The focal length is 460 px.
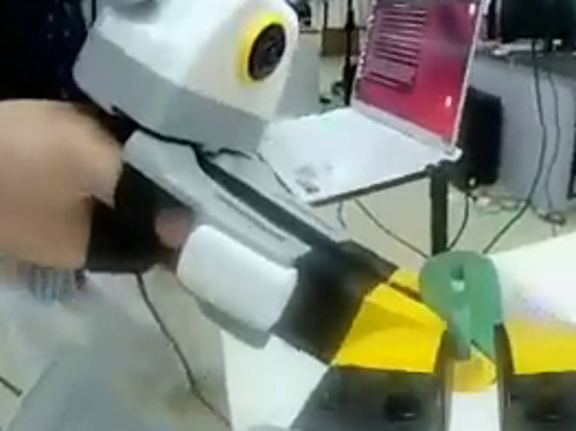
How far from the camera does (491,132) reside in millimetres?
2476

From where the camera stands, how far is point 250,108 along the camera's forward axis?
172 millimetres

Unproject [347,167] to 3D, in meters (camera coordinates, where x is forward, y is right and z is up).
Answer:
(0.686, 0.089, 0.072)

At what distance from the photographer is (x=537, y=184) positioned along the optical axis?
2.403 meters

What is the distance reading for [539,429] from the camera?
0.211 ft

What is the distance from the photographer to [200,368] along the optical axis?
1487 mm

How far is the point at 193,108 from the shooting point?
0.489 feet

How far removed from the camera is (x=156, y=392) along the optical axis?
139.6 centimetres

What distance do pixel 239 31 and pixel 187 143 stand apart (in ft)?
0.138

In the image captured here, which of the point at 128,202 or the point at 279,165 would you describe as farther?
the point at 279,165

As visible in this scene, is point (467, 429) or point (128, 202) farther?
point (467, 429)

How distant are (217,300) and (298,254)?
0.027m

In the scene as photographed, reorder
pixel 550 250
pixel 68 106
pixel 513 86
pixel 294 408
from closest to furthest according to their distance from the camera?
1. pixel 68 106
2. pixel 294 408
3. pixel 550 250
4. pixel 513 86

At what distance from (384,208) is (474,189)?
657 mm

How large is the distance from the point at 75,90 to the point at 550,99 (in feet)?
8.305

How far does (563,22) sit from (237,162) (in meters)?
3.115

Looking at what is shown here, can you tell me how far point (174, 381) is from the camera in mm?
1436

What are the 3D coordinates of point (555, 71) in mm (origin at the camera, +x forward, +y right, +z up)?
(2124, 1437, 770)

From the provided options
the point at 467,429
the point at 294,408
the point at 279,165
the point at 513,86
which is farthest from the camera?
the point at 513,86

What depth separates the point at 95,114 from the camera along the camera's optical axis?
15.7 cm

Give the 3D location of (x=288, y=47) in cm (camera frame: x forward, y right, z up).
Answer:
(16.8, -0.2, 6.2)

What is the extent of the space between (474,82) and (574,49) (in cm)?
78.3

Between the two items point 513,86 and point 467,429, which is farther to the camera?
point 513,86
